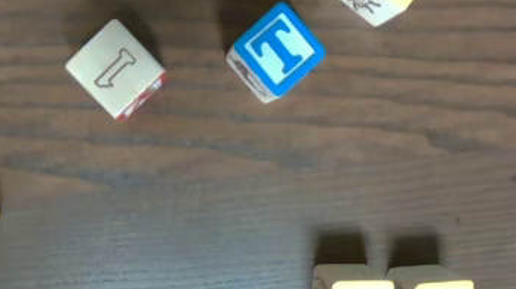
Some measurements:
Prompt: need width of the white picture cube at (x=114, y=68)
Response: I'd estimate 3.2cm.

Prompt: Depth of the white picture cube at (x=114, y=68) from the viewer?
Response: Approximately 20.0cm.

